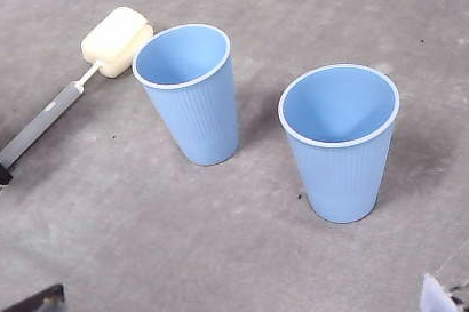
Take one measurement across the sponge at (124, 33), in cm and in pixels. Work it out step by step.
Physical span ~ 7.7 cm
Edges: (95, 63), (142, 16)
Span in pixels = sqrt((142 - 95)**2 + (63 - 16)**2) = 66 px
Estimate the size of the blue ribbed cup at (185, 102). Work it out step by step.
Physical span ~ 12.1 cm
Edges: (178, 27), (192, 162)
Span in pixels = sqrt((192 - 178)**2 + (162 - 27)**2) = 136 px
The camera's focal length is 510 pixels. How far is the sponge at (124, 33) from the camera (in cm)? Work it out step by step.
Distance = focal length * physical span / span in pixels = 510 * 7.7 / 66 = 59.5 cm
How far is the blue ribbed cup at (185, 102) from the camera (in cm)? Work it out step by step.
Distance = focal length * physical span / span in pixels = 510 * 12.1 / 136 = 45.4 cm
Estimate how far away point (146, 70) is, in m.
0.437
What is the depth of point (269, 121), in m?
0.511
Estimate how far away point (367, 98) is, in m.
0.387
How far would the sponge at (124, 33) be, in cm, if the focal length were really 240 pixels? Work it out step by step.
Distance = focal length * physical span / span in pixels = 240 * 7.7 / 66 = 28.0 cm
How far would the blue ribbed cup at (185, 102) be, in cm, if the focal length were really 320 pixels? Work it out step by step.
Distance = focal length * physical span / span in pixels = 320 * 12.1 / 136 = 28.5 cm
